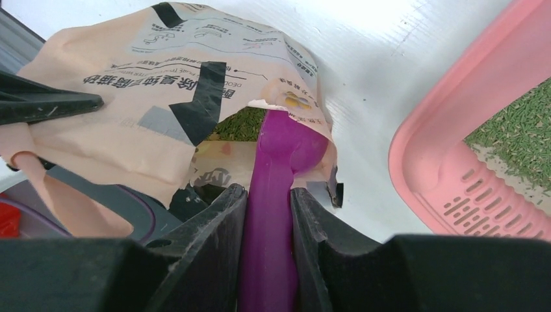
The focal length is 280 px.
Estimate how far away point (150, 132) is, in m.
0.149
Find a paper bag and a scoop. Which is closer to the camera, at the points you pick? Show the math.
Paper bag: pixel (180, 63), depth ≈ 20.0 cm
Scoop: pixel (292, 146), depth ≈ 16.3 cm
Comparison: 16.3 < 20.0
Answer: scoop
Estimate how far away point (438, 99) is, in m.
0.233
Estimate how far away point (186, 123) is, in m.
0.156
